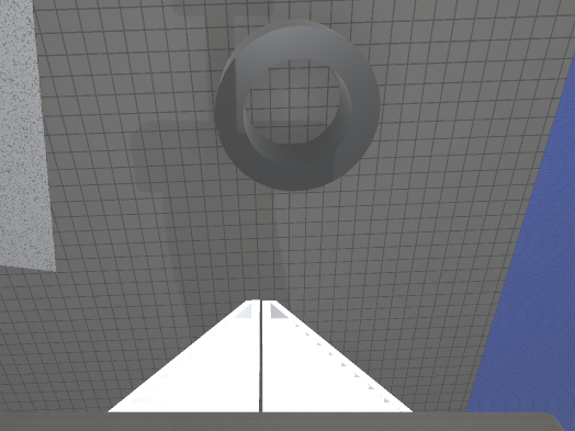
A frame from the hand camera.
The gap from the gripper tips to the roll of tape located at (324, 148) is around 23 cm.
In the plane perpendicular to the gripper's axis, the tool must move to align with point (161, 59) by 8 cm to the left and 3 cm up.
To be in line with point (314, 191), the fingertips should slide 5 cm to the right.
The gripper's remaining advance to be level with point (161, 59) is 25 cm.
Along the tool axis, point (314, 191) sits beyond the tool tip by 25 cm.
